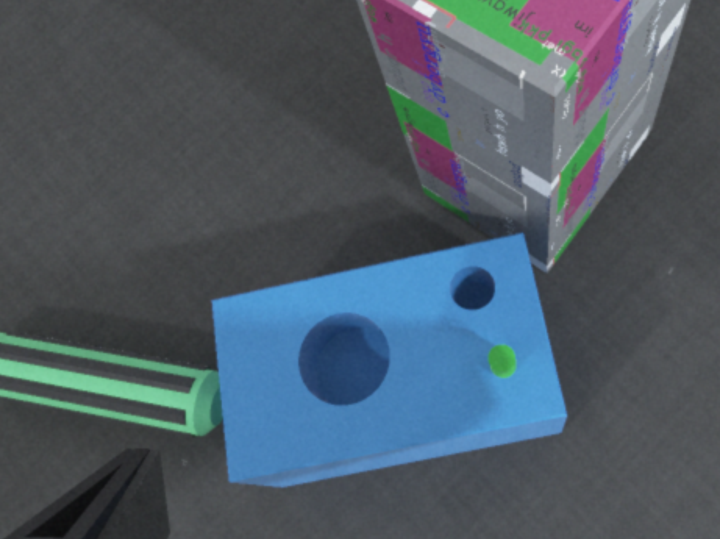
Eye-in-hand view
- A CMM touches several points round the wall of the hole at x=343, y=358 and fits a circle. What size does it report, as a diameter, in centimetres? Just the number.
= 2
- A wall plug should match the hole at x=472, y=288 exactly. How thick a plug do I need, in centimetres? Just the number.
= 1
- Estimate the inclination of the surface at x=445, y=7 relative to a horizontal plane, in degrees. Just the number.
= 0
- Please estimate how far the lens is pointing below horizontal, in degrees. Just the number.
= 69
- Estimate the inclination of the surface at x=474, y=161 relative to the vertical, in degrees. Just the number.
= 0
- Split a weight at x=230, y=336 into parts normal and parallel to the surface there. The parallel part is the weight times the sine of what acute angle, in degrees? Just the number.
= 0
